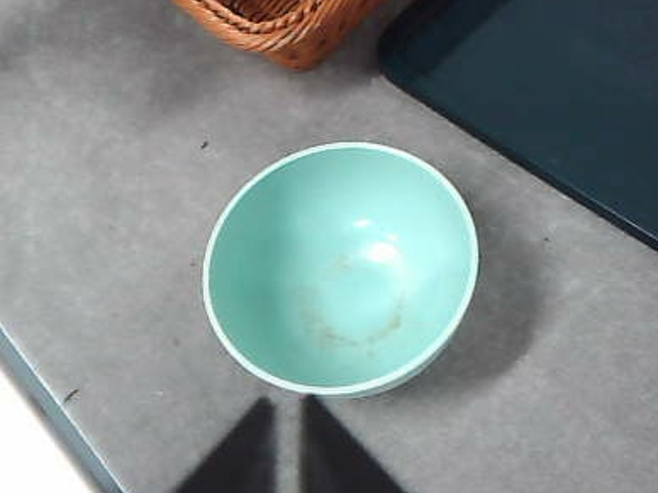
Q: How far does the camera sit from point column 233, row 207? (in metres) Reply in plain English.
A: Approximately 0.353 m.
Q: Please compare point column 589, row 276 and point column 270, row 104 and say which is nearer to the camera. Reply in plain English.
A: Point column 589, row 276 is closer.
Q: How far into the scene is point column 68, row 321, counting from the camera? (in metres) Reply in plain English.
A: 0.407 m, roughly.
